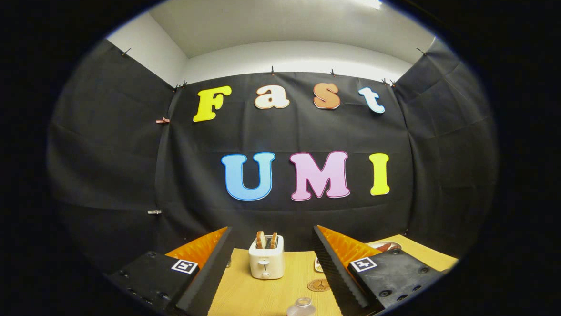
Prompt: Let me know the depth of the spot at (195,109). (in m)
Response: 0.96

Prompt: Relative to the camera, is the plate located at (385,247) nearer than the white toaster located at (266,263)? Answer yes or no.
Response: No

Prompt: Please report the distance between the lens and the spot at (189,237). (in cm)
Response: 72

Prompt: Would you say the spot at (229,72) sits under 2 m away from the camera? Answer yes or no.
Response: Yes

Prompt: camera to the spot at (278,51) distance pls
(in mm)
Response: 1250

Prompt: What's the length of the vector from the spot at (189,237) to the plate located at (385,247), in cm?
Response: 111

